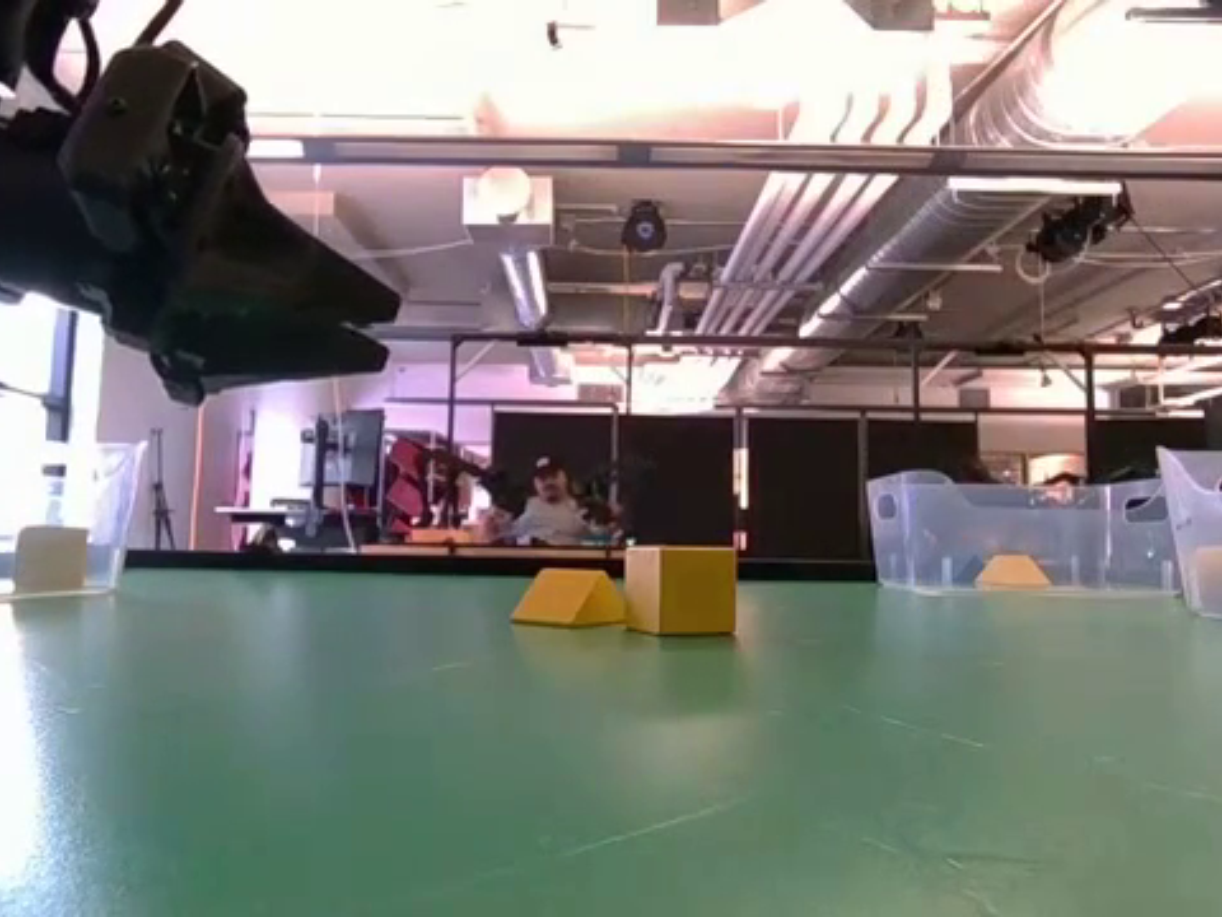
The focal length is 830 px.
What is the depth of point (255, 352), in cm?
35.1
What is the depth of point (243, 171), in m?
0.289
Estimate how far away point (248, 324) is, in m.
0.354
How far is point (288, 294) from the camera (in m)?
0.295
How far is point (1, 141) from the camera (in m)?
0.289
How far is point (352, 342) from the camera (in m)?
0.360
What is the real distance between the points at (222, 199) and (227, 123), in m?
0.082
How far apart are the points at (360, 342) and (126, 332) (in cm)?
8.9
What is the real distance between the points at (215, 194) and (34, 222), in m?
0.069
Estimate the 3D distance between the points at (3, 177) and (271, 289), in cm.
9.6
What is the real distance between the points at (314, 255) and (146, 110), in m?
0.074
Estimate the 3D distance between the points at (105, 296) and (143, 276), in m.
0.014
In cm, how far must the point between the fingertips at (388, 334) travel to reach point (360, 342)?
2.6
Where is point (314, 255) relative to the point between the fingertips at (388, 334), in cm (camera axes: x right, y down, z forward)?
-1.7, -2.3, -3.9
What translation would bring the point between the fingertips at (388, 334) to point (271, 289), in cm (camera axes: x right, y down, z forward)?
-2.9, -0.9, -5.0
